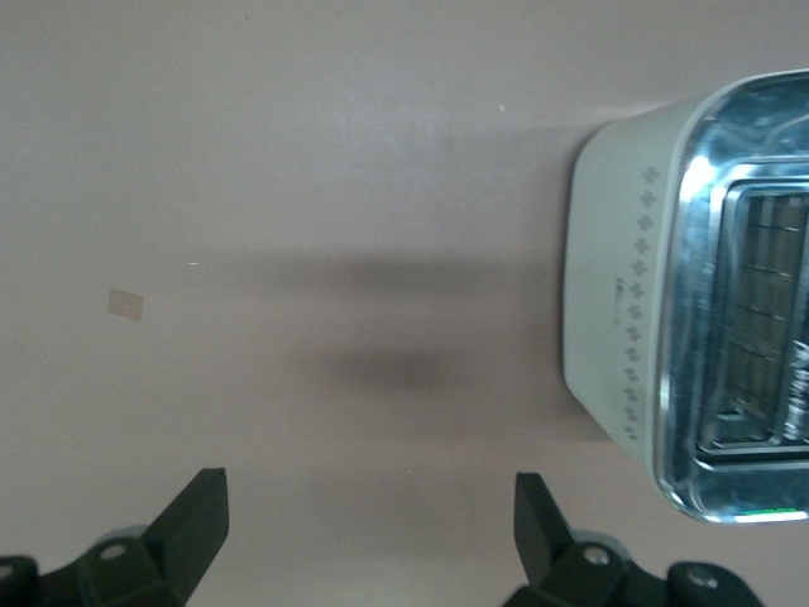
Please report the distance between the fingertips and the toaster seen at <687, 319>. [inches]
7.6 in
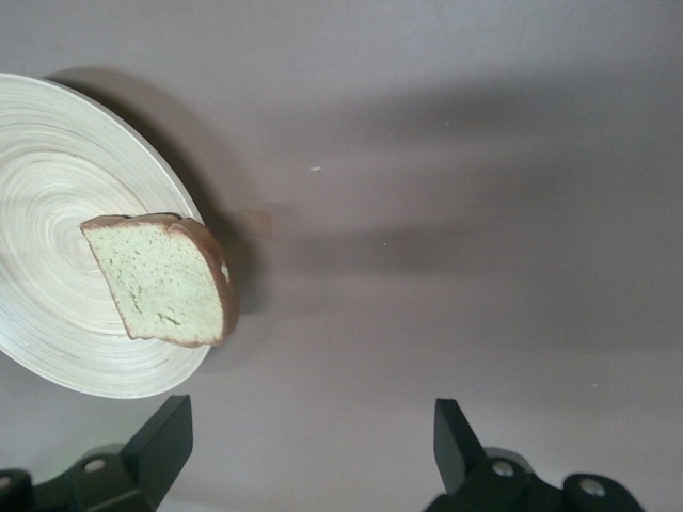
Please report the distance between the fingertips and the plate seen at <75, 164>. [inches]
11.9 in
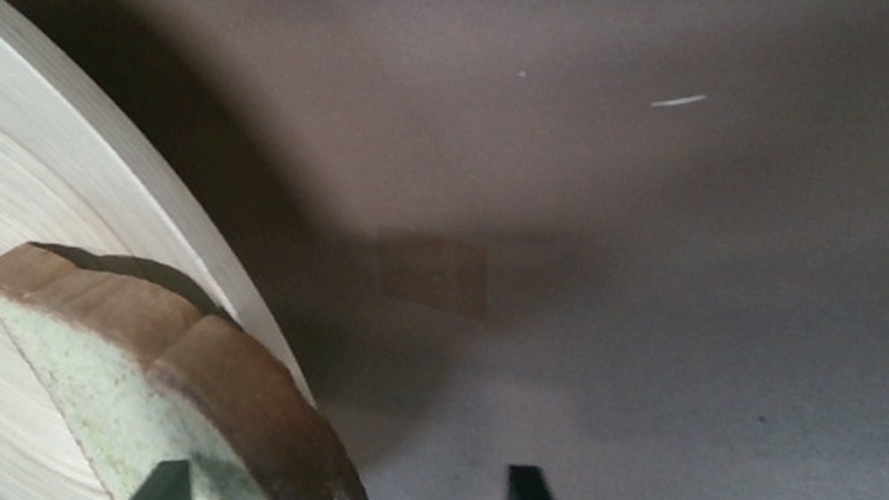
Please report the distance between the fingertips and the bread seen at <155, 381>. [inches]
2.1 in
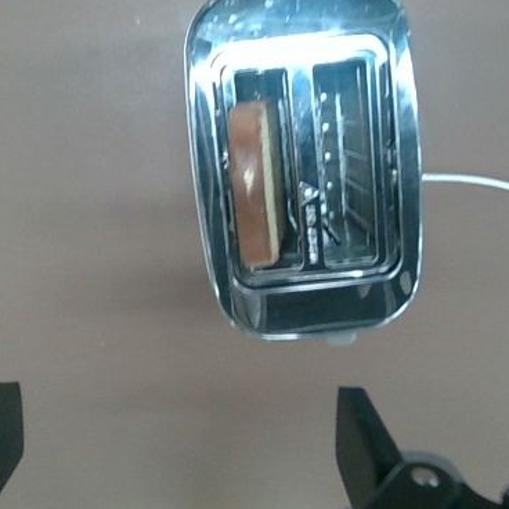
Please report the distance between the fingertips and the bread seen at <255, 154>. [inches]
7.1 in
